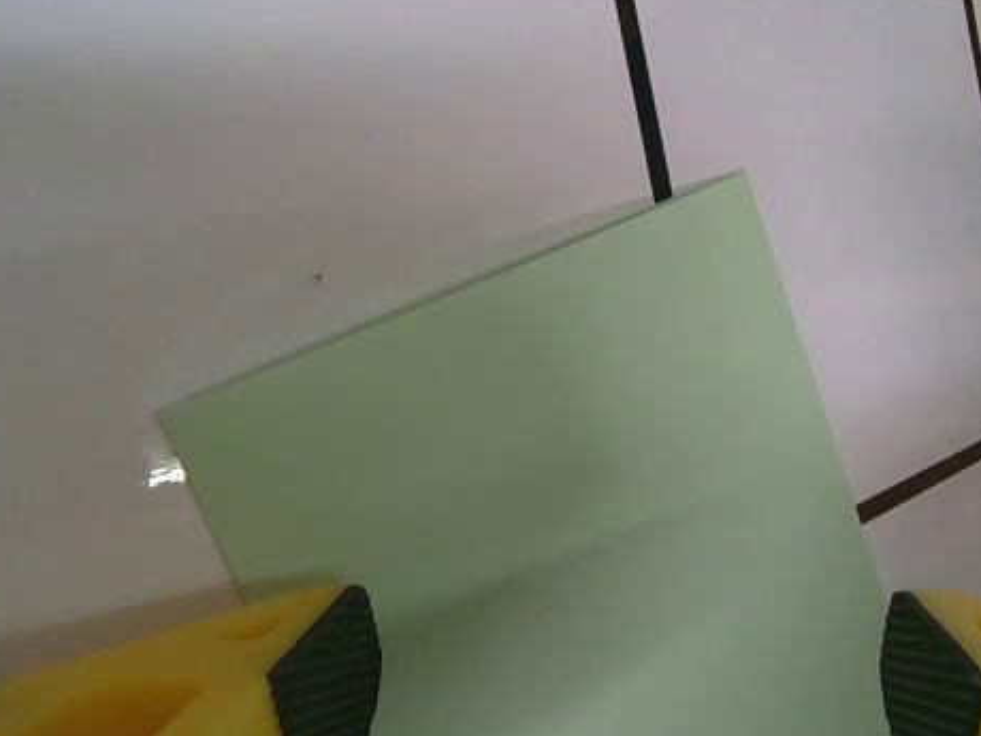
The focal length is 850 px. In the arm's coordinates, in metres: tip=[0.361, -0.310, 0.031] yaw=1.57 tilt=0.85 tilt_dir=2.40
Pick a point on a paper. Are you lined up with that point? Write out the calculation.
Paper: pixel (555, 466)
Spot straight below the gripper: (524, 596)
Offset right in the image ≈ 0.005 m
Offset up in the image ≈ 0.017 m
Image right, in the arm's axes = (cos(yaw), sin(yaw)) = (cos(1.57), sin(1.57)) = (0.001, 1.000)
Image up, in the arm's axes = (-sin(yaw), cos(yaw)) = (-1.000, 0.001)
Move = offset right × image right + offset up × image up = 0.005 × (0.001, 1.000) + 0.017 × (-1.000, 0.001) = (-0.017, 0.005) m
New position = tip + move = (0.361, -0.310) + (-0.017, 0.005) = (0.344, -0.305) m
Distance to move = √((-0.017)² + 0.005²) = 0.018 m
Lined up (within 0.02 m)? 0.018 < 0.02, so yes
